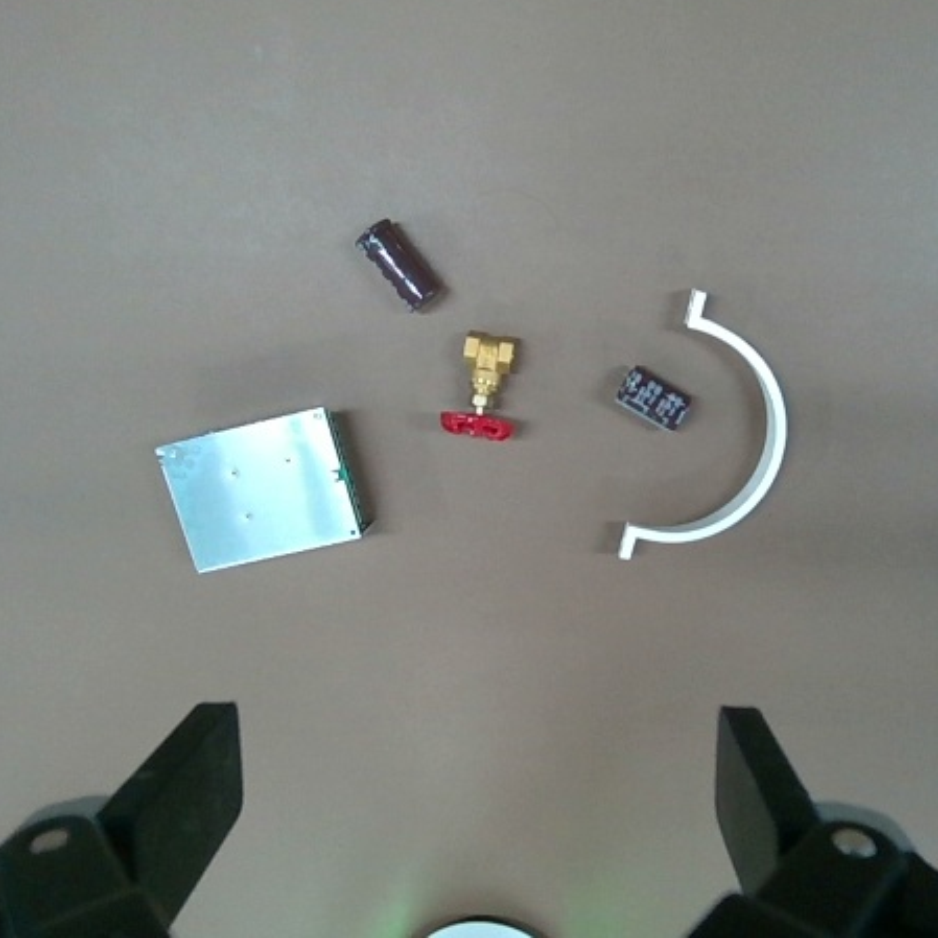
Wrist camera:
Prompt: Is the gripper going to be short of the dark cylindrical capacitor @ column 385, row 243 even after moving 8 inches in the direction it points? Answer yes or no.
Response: Yes.

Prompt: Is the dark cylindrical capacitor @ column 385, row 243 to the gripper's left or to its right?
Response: Left for the dark cylindrical capacitor @ column 385, row 243.

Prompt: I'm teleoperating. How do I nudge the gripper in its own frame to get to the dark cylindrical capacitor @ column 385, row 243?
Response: The gripper should go 3.5 inches left, 6.5 inches up and 16.1 inches forward.

